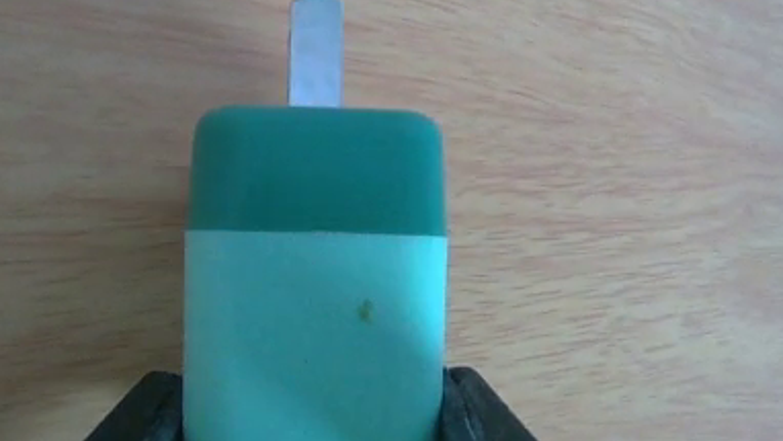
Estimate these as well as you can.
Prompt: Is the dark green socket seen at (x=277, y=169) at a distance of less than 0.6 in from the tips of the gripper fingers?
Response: no

